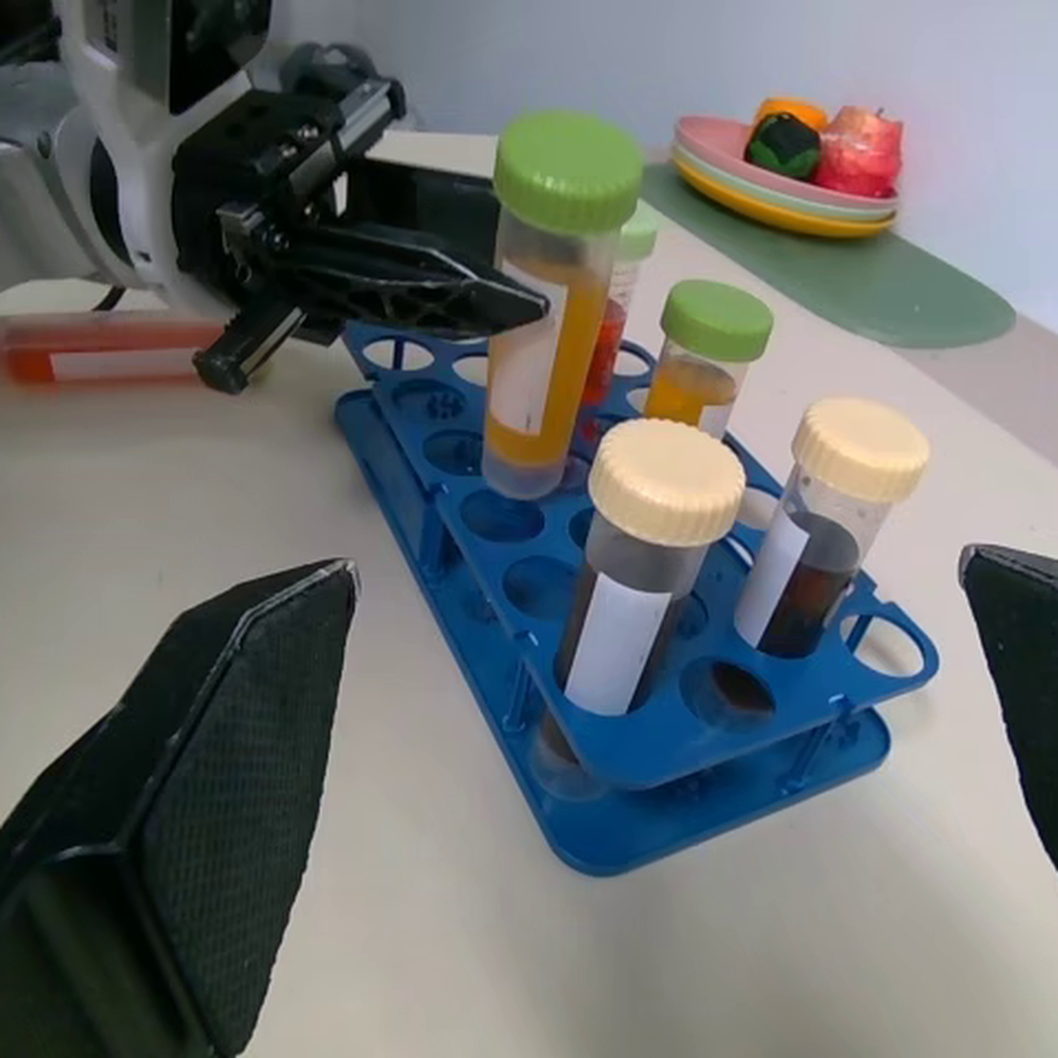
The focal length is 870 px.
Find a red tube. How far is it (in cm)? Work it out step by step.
Pixel: (100, 347)
Endpoints: (94, 311), (94, 386)
Apparent size = 386 - 311 = 75 px
Real size ~ 3.1 cm
Distance from the camera = focal length * real size / apparent size = 870 * 3.1 / 75 = 36.0 cm
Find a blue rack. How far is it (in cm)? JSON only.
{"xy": [638, 728], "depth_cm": 22.8}
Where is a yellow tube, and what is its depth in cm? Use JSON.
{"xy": [576, 353], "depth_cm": 24.6}
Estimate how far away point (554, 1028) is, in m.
0.206
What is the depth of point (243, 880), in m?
0.070
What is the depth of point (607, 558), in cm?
20.1
